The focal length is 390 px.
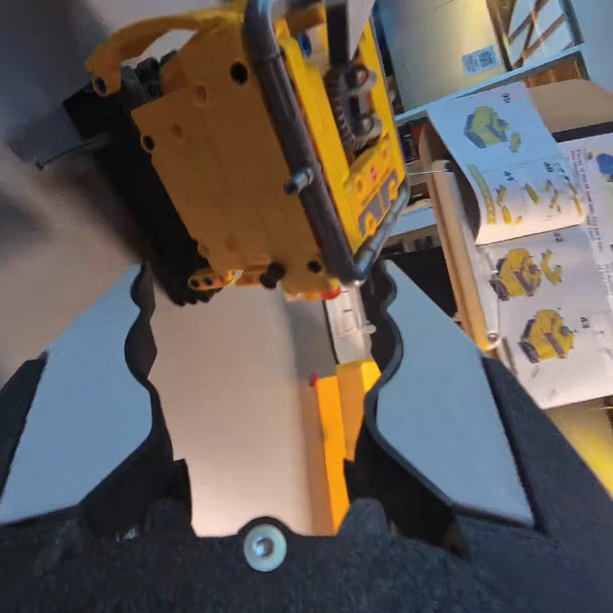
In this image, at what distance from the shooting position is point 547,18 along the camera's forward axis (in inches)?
156.16

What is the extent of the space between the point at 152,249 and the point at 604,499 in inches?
7.10

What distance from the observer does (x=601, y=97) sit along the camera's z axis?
47.9 centimetres

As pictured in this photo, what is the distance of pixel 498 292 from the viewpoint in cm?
44.4

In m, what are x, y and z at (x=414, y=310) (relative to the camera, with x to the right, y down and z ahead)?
(0.028, 0.001, 0.108)

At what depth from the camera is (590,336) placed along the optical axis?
0.449 meters

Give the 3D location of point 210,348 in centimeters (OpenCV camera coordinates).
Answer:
(-5.7, 2.4, 21.7)

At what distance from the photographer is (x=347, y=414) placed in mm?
332

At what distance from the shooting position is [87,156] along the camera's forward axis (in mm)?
158

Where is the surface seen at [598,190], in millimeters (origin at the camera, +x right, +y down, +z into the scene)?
(324, -131, 470)

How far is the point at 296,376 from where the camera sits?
1.083ft

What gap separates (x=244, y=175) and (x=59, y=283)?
0.258ft

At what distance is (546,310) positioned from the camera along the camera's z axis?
0.448m

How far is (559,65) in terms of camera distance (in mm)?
3713
